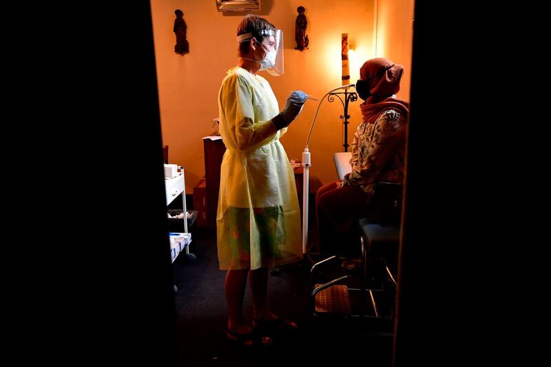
**Question:** Depth check: which is nearer the camera, the metal stand seen at 346,107 or the black sandal seen at 248,339?
**Answer:** The nearer one is the black sandal.

**Question:** I'd like the distance from the camera to the striped cylindrical object. [cm]
**Answer:** That's 482 centimetres.

**Question:** i need the depth for the surface at 332,32
[cm]
**Answer:** Roughly 491 centimetres.

**Question:** What's the depth to the red scarf in cm?
**Answer:** About 307 centimetres.

**Question:** What is the depth value of the curved metal rod seen at 319,105 in cm?
**Answer:** 372 centimetres.

**Question:** does the surface at 133,43 sit further than 400 centimetres away from the lens
Return a boolean.
**Answer:** False

**Question:** What's the camera's distance to the surface at 462,229 in cm?
**Answer:** Maybe 189 centimetres.

**Question:** Depth estimate for the surface at 39,68, please. [cm]
**Answer:** The depth is 178 centimetres.

